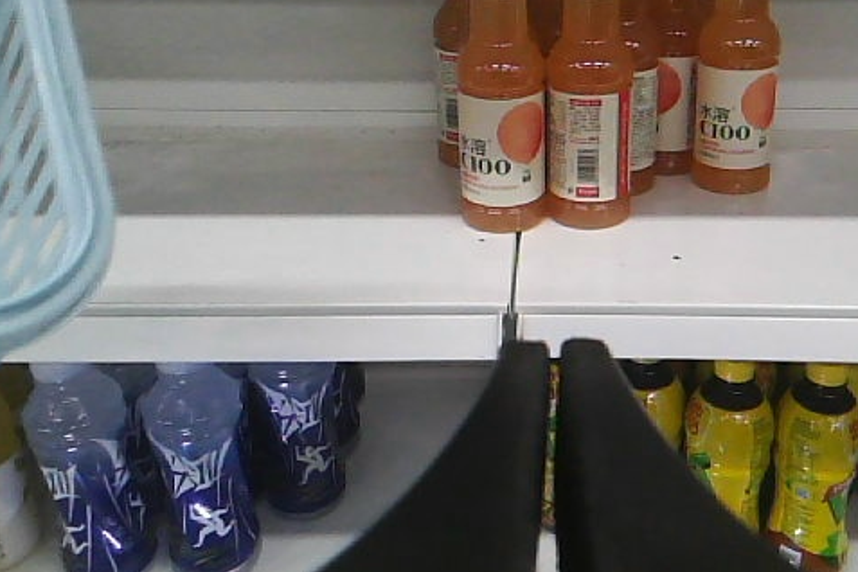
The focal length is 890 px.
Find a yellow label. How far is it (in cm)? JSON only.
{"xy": [817, 461], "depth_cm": 67.3}
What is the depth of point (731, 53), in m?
0.685
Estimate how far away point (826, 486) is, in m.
0.678
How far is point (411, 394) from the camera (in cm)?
95.8
